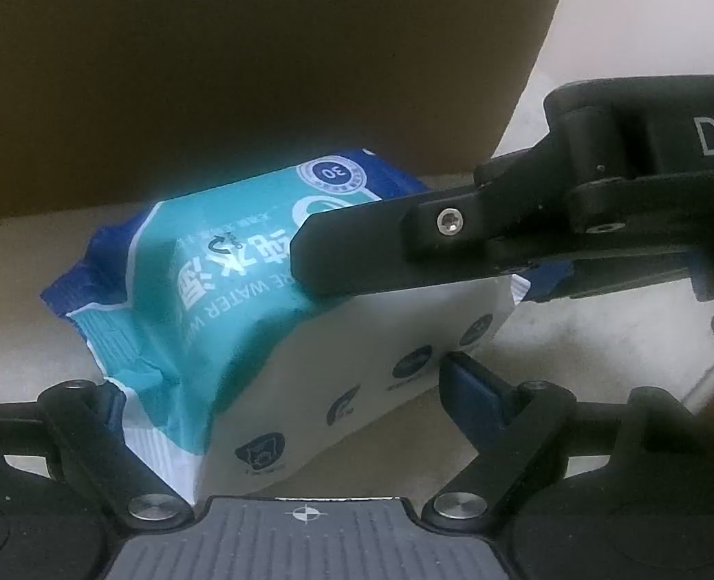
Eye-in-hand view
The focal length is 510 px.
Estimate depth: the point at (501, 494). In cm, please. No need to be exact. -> About 7 cm.
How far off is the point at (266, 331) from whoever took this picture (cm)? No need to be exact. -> Depth: 11 cm.
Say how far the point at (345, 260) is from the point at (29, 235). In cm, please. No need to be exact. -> Looks like 18 cm.
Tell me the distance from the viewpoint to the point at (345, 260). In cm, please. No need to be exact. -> About 10 cm.
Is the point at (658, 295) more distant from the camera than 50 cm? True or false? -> False.
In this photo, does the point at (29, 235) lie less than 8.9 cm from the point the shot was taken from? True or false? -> False.
